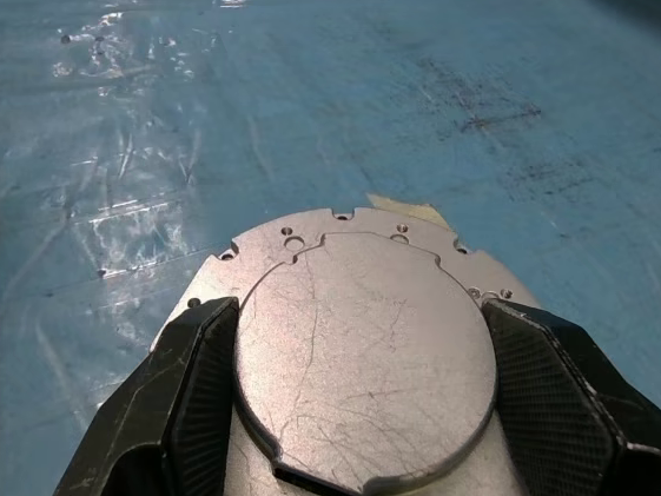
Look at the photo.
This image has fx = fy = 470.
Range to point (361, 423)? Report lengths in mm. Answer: 83
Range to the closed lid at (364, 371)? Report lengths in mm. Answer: 90
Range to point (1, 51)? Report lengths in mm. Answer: 241
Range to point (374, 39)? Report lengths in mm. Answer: 296
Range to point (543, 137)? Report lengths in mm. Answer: 239
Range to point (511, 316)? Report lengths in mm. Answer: 93
